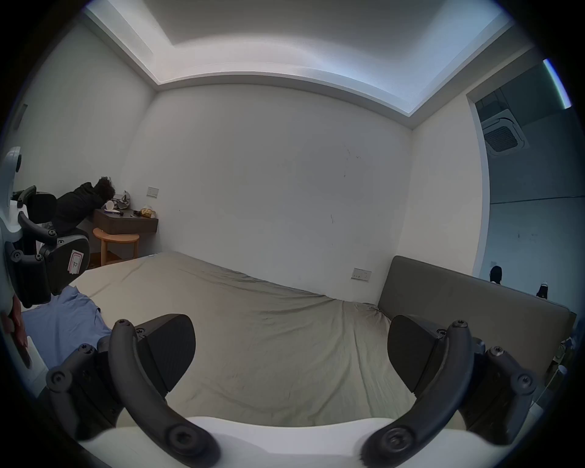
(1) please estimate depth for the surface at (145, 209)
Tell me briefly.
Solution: About 1280 mm.
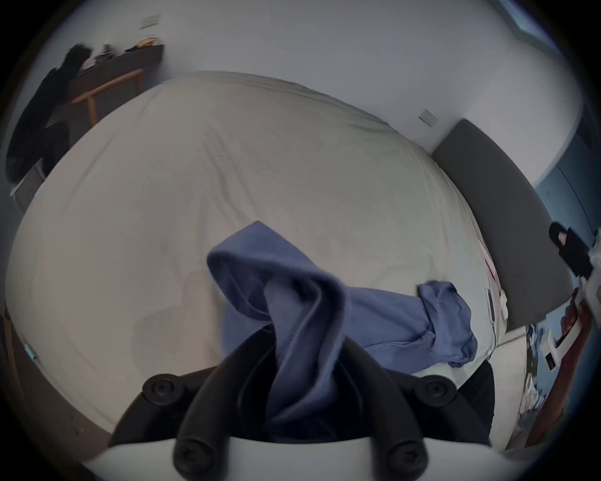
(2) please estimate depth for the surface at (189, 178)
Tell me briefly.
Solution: About 258 mm.
